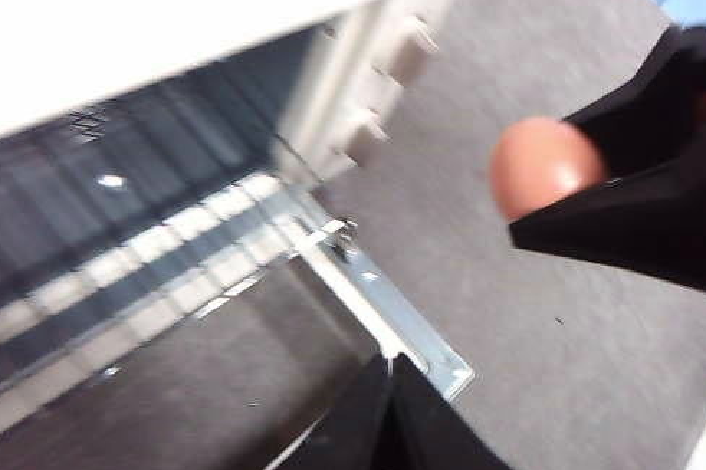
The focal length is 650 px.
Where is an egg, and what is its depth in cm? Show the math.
Pixel: (545, 161)
Endpoints: (491, 182), (588, 139)
Size in the image = √((588 - 491)² + (182 - 139)²) = 106 px
Physical size ≈ 3.8 cm
Depth = focal length × physical size / size in the image = 650 × 3.8 / 106 = 23.3 cm
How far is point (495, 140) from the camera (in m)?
0.593
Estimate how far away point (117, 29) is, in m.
0.217
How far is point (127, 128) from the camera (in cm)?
42.2
